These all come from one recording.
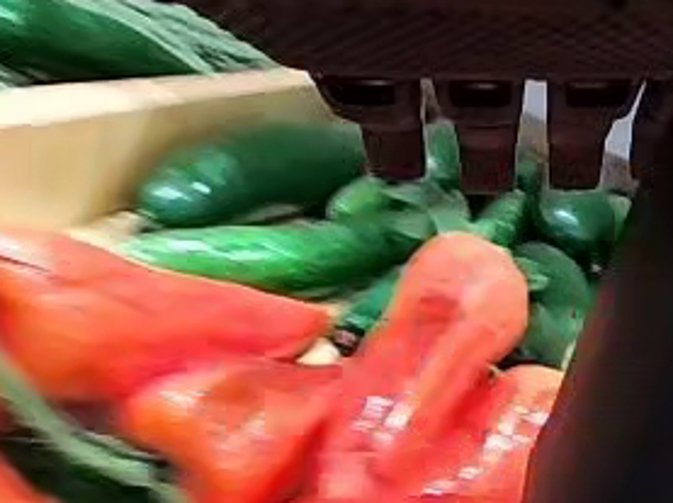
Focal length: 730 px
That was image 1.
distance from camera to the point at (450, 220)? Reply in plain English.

The z-distance from the camera to the point at (450, 220) is 344 mm.

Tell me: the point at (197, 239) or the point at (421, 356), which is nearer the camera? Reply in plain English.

Of the point at (421, 356) and the point at (197, 239), the one nearer the lens is the point at (421, 356).

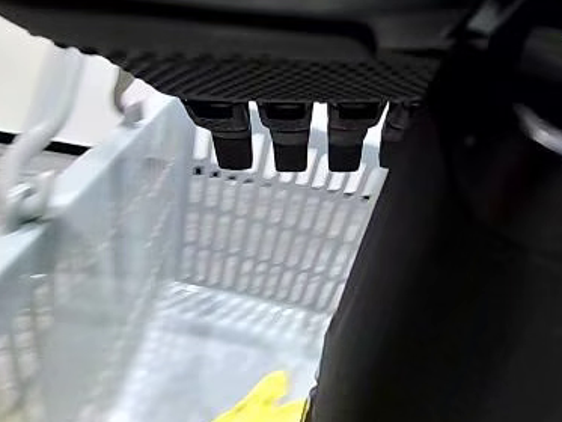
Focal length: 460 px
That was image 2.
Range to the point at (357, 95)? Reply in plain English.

Relative to the camera, the point at (357, 95) sits at a depth of 84 mm.

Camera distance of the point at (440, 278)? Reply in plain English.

The distance between the lens and the point at (440, 278) is 60 mm.

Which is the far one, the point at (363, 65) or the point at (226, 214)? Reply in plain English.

Between the point at (226, 214) and the point at (363, 65), the one that lies farther from the camera is the point at (226, 214).

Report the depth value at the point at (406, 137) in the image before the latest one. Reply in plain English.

The picture puts the point at (406, 137) in the image before the latest one at a depth of 145 mm.

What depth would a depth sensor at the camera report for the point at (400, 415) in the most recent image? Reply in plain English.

The picture puts the point at (400, 415) in the most recent image at a depth of 73 mm.

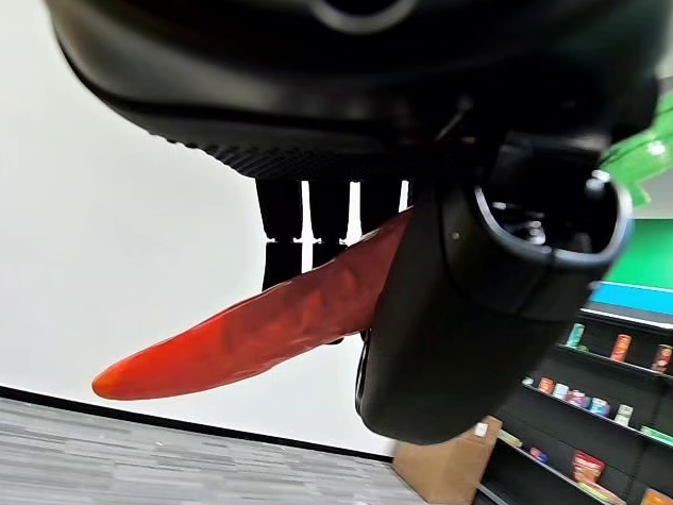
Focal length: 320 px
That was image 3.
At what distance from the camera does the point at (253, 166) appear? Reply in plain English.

Along the camera's viewing axis, the point at (253, 166) is 80 mm out.

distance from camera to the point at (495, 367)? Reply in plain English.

The distance between the lens and the point at (495, 367) is 63 mm.

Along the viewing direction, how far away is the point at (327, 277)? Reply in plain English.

The range from the camera to the point at (327, 277) is 88 mm.

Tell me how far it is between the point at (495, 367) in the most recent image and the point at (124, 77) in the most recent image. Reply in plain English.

The direct distance between the point at (495, 367) in the most recent image and the point at (124, 77) in the most recent image works out to 80 mm.

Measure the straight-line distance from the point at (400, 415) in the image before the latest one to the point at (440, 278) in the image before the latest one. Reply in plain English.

The direct distance between the point at (400, 415) in the image before the latest one and the point at (440, 278) in the image before the latest one works out to 28 mm.

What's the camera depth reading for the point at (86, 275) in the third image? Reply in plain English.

From where the picture was taken, the point at (86, 275) in the third image is about 1303 mm away.

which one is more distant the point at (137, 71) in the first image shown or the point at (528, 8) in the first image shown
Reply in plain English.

Checking the point at (137, 71) in the first image shown against the point at (528, 8) in the first image shown, the farther from the camera turns out to be the point at (137, 71) in the first image shown.

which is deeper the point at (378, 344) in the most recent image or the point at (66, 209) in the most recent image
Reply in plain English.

Between the point at (378, 344) in the most recent image and the point at (66, 209) in the most recent image, the one lying at greater depth is the point at (66, 209) in the most recent image.

